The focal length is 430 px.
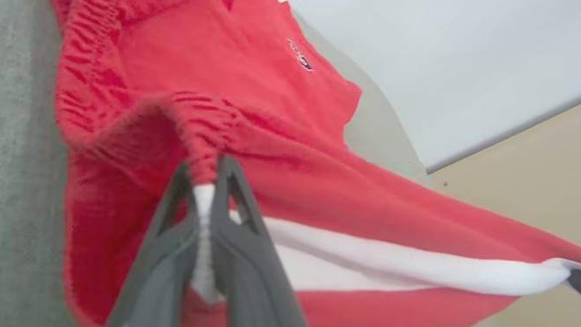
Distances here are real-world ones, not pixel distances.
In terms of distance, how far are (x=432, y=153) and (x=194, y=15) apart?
4.130ft

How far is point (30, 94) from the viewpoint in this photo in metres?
0.13

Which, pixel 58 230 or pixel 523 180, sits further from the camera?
pixel 523 180

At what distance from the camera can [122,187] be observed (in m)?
0.13

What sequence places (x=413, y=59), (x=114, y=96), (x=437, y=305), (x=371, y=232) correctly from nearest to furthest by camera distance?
1. (x=114, y=96)
2. (x=371, y=232)
3. (x=437, y=305)
4. (x=413, y=59)

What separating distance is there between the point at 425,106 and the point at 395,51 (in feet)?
0.87

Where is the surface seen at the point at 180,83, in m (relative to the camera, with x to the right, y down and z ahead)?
(-0.050, -0.037, 0.186)

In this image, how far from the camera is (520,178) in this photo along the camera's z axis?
1.39 m

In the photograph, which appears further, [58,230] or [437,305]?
[437,305]

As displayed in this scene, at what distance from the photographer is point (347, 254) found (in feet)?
0.56

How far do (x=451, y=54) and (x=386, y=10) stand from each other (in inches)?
9.70

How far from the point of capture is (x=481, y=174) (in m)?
1.45

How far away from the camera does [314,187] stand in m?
0.16

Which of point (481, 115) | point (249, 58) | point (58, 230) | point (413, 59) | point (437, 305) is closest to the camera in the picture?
point (58, 230)

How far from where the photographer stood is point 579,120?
133.8 centimetres

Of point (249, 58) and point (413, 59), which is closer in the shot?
point (249, 58)

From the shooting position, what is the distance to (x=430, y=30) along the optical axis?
89.9cm

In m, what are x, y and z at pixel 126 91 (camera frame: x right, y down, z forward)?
(-0.064, -0.028, 0.155)

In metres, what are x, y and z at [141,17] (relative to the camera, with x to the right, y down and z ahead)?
(-0.068, -0.067, 0.182)

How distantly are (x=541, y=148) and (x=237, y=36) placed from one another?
1.35m

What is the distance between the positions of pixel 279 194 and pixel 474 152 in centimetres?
143.6

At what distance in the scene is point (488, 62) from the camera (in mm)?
1059

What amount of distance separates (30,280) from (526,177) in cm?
147.4
